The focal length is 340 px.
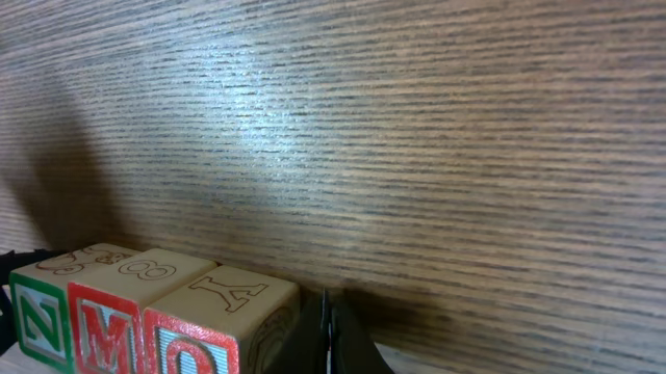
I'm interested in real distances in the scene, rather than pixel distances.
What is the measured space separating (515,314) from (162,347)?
89 millimetres

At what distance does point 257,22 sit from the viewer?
9.6 cm

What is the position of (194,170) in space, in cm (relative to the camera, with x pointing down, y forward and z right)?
(-0.5, 11.3, -4.5)

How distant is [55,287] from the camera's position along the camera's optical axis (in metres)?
0.100

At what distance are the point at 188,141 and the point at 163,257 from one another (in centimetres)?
4.0

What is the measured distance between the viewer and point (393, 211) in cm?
8.9

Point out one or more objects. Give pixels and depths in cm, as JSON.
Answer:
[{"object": "arch-letter cube", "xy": [225, 317], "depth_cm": 8.5}]

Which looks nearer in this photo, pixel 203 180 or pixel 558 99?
pixel 558 99

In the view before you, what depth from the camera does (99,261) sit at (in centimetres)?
11.6

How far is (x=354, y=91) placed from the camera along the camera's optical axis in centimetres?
8.9

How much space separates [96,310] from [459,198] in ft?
0.337

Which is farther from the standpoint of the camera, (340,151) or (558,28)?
(340,151)

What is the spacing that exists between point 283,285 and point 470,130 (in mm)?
67

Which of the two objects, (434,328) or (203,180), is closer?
(434,328)

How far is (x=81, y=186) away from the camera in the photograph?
0.446 feet

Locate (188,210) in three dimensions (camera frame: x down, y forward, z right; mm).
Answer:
(8, 116, -48)

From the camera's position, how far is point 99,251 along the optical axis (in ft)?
0.407

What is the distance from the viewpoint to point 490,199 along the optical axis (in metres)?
0.080
